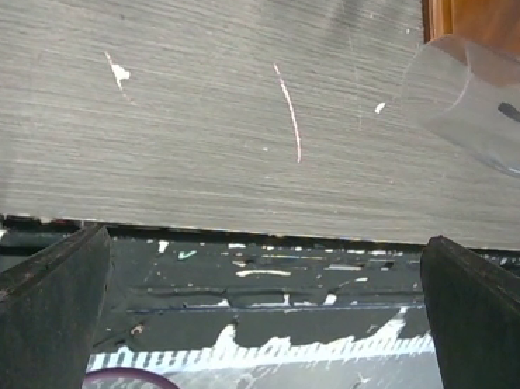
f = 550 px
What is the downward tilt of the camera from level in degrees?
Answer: 50°
